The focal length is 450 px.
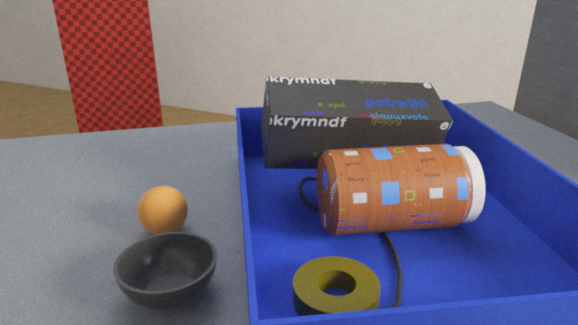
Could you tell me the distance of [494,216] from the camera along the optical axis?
0.496 m

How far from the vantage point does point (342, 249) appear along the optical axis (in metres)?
0.441

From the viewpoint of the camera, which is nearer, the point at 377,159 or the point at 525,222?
the point at 377,159

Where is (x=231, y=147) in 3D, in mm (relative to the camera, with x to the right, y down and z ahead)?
(-86, -23, 681)

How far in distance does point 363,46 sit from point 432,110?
227.7cm

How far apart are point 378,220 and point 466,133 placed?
241 mm

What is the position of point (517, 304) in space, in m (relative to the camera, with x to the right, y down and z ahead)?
(0.136, 0.085, 0.271)

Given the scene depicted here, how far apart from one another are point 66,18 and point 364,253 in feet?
5.703

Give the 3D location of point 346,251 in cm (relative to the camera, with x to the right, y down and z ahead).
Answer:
(5.5, 8.6, 43.7)

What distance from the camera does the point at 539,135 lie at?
727 mm

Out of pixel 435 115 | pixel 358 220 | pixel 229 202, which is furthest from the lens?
pixel 229 202

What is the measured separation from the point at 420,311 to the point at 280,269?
17.1 centimetres

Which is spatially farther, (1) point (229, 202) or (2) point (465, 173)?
(1) point (229, 202)

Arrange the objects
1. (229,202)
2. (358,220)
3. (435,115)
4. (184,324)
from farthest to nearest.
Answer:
(229,202)
(435,115)
(358,220)
(184,324)

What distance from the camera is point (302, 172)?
59.6cm

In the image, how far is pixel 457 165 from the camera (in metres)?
0.428

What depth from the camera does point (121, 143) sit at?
27.36 inches

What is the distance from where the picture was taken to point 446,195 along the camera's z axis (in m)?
0.421

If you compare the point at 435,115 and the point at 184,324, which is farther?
the point at 435,115

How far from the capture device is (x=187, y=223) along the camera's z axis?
0.488 meters

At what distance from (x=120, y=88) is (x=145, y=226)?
160.9 cm

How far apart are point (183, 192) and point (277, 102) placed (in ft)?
0.590

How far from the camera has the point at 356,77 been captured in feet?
8.975
